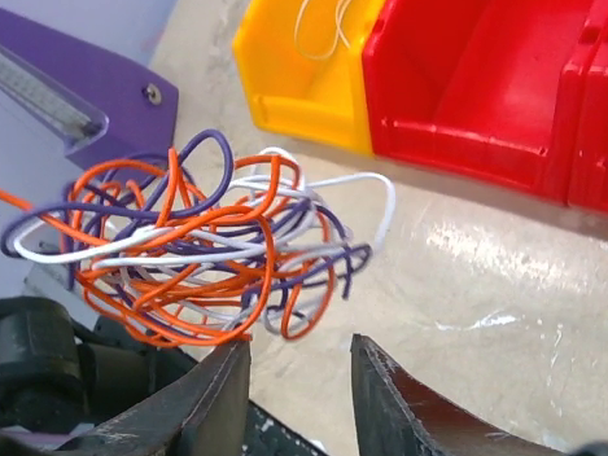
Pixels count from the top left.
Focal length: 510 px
The off-center distance of the red plastic bin at pixel (477, 52) from the gripper centerline is 114 millimetres to the right.
The yellow bin at pixel (301, 74) sits 308 millimetres from the gripper's fingertips.
